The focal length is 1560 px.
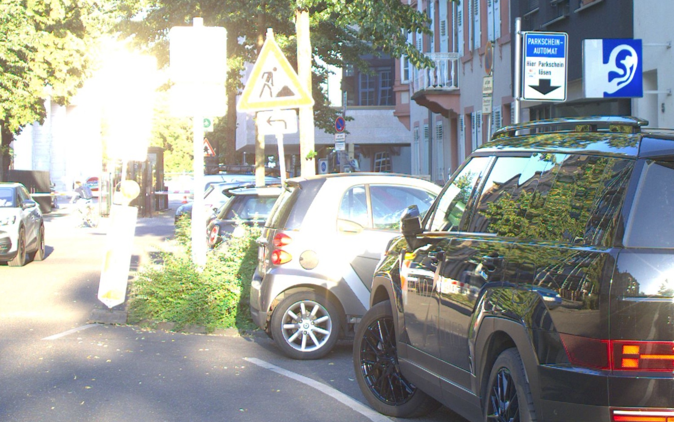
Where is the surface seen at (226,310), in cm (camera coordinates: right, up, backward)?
(-112, -100, -1578)

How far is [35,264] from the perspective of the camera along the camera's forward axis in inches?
1148

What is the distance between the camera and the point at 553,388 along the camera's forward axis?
6.44 m

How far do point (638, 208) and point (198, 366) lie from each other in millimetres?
7029

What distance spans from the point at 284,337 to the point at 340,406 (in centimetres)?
394

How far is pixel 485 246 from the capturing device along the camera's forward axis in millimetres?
7646

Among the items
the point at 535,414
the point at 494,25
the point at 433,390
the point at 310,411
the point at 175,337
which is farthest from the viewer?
the point at 494,25

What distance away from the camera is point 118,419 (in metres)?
9.81

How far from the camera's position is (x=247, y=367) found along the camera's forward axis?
12.6 meters

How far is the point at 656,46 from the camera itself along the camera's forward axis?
846 inches

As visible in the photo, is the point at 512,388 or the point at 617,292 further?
the point at 512,388

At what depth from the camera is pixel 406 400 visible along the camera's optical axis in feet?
31.7

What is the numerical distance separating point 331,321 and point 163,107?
511 centimetres

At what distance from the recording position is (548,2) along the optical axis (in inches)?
1198

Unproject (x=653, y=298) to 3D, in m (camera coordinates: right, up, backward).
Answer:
(1.19, -0.33, -5.91)

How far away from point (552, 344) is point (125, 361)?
22.8 ft

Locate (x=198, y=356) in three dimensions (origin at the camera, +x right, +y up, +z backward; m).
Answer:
(-1.19, -1.24, -13.43)

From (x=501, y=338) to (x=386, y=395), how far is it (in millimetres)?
2805

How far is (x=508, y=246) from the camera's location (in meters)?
7.54

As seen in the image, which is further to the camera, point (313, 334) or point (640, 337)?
point (313, 334)

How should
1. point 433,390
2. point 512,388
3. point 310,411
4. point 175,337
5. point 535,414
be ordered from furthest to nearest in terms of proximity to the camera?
point 175,337 → point 310,411 → point 433,390 → point 512,388 → point 535,414

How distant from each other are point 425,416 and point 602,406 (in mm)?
3386
